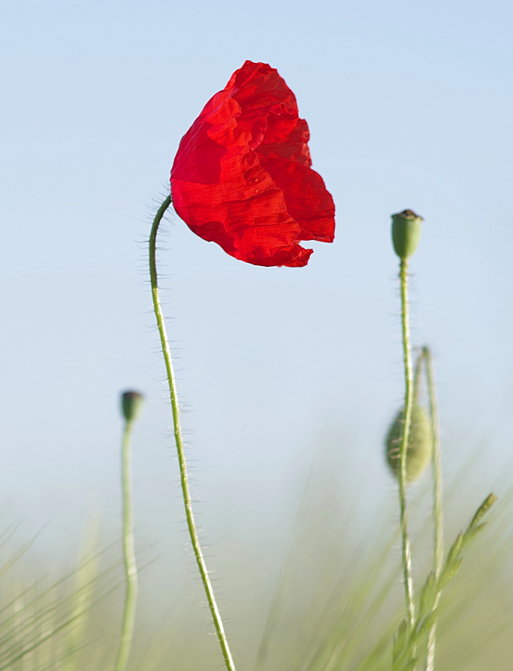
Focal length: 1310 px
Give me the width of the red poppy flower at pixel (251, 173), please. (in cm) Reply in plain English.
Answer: roughly 5.3cm
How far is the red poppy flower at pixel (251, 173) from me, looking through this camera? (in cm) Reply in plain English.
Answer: Approximately 35.6cm.
